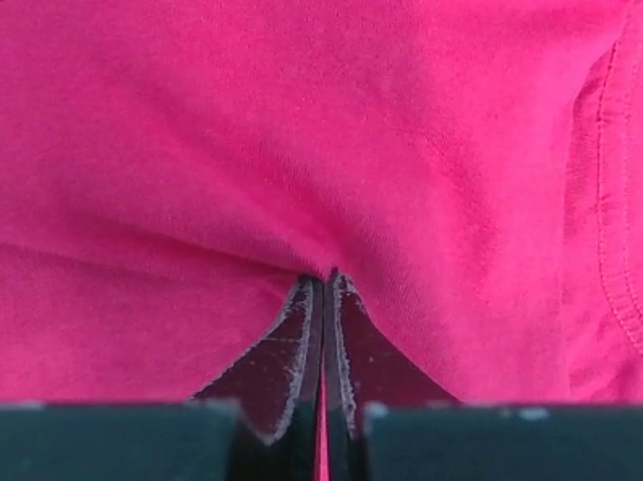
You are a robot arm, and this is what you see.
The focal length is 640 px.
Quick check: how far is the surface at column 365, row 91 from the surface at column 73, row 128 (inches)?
2.7 in
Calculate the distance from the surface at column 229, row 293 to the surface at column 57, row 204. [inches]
1.8 in
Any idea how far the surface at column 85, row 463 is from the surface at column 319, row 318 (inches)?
3.3 in
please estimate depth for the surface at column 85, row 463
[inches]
1.3 in
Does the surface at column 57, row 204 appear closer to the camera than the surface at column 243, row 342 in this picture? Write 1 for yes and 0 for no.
1
